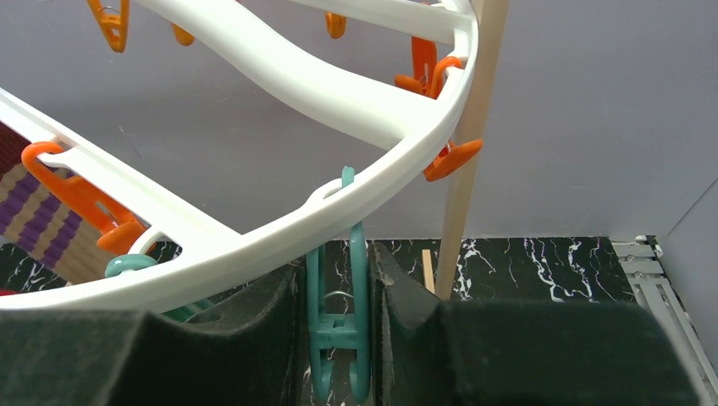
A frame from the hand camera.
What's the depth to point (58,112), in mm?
478 millimeters from the camera.
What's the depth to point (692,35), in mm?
358 millimeters from the camera.
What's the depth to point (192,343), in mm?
43 millimeters from the camera.
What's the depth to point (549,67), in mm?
392 millimeters from the camera.
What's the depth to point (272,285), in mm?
96 millimeters from the camera.
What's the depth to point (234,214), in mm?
612 millimeters from the camera.
